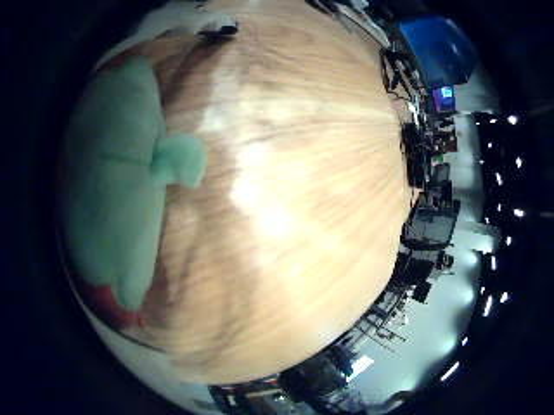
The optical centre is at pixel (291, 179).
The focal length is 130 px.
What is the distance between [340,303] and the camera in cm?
10.4

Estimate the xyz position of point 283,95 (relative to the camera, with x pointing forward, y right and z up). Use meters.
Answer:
(0.058, -0.003, 0.048)

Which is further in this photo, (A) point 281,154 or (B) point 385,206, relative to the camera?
(B) point 385,206

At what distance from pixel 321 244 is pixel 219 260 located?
0.194ft

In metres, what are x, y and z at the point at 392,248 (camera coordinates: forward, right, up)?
(0.162, 0.167, -0.094)

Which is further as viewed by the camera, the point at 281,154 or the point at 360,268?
the point at 360,268

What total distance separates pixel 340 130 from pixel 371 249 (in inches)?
4.87

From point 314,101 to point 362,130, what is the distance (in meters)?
0.05

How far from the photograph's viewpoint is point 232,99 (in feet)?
0.15

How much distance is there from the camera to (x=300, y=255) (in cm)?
7.1

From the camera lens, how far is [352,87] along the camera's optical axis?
0.09 meters

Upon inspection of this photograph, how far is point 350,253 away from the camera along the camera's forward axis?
0.10 meters

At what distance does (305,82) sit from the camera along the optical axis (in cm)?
6.3

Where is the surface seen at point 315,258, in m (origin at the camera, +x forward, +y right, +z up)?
(0.077, 0.018, -0.044)

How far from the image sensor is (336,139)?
7.7 centimetres

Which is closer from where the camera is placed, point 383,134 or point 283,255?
point 283,255

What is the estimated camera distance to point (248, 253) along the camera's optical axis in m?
0.06

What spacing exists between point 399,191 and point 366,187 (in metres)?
0.10

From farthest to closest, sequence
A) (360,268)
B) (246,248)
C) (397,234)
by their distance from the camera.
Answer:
(397,234) → (360,268) → (246,248)

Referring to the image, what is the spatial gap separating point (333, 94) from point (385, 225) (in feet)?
0.49

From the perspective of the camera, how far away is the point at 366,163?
96 mm

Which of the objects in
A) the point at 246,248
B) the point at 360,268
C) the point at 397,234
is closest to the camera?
the point at 246,248

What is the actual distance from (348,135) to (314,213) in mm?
60
